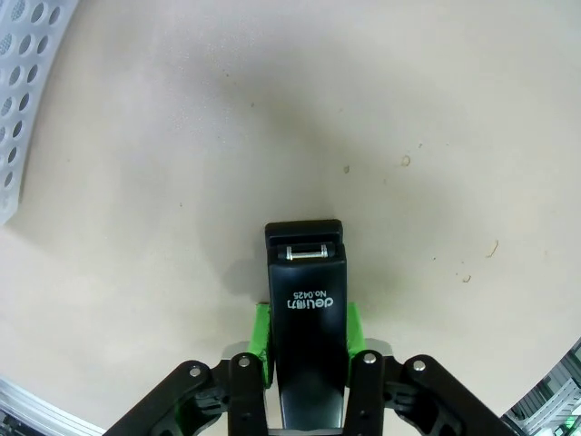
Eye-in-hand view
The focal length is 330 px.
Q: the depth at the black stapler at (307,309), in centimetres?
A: 11.7 centimetres
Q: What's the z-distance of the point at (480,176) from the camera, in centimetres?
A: 12.0 centimetres
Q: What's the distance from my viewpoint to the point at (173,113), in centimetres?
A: 11.1 centimetres
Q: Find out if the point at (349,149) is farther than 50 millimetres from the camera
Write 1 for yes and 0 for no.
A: 1
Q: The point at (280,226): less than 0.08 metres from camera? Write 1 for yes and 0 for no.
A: 0
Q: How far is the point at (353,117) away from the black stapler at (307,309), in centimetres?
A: 7.1 centimetres
